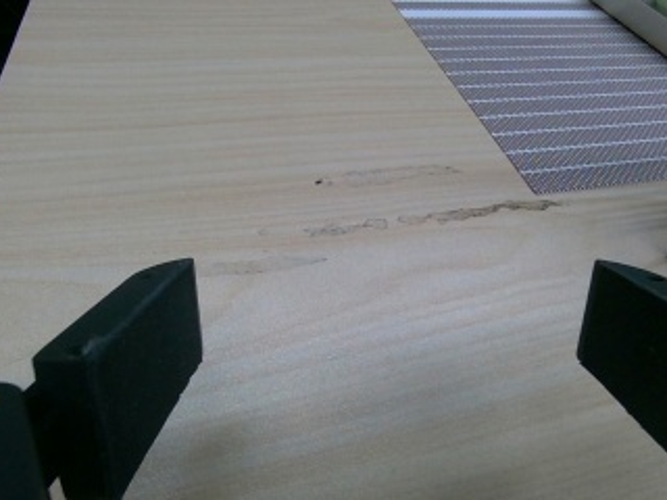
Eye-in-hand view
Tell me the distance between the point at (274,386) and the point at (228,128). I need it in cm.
11.5
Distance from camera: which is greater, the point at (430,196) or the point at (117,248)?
point at (430,196)
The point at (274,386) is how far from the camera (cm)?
12.3
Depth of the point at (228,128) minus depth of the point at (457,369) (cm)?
6.2
